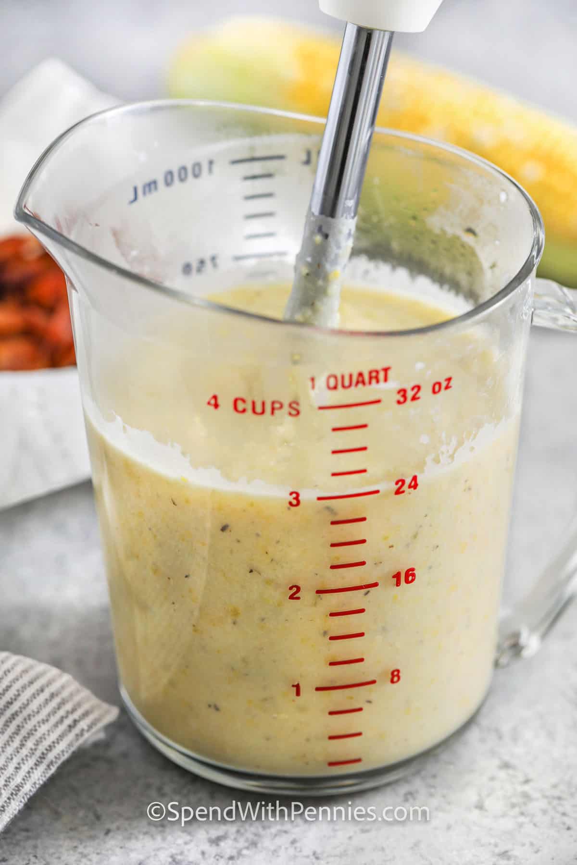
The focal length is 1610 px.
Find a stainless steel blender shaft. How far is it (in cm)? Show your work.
Position in the image: (339, 177)
Edges: (310, 322), (368, 29)
Size in pixels = √((368 - 310)² + (322 - 29)²) = 299 px
Real size ≈ 8.5 cm
Distance = focal length × real size / size in pixels = 1610 × 8.5 / 299 = 45.8 cm
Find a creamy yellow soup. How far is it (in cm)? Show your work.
Position in the image: (308, 546)
Edges: (242, 767), (381, 293)
Size in pixels = √((381 - 242)² + (767 - 293)²) = 494 px
Real size ≈ 14.3 cm
Distance = focal length × real size / size in pixels = 1610 × 14.3 / 494 = 46.6 cm
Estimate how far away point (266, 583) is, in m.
0.458
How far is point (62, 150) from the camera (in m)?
0.481
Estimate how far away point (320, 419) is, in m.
0.436
